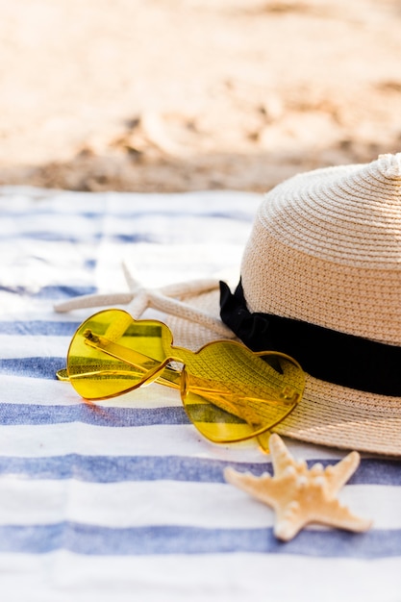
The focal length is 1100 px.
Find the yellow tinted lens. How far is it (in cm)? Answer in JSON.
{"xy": [239, 390], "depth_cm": 56.3}
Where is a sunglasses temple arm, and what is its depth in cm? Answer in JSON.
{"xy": [134, 361], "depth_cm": 58.4}
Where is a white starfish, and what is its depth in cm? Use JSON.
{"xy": [156, 300], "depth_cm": 63.6}
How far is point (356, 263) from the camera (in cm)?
53.7
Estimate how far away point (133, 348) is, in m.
0.595
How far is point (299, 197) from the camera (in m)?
0.574
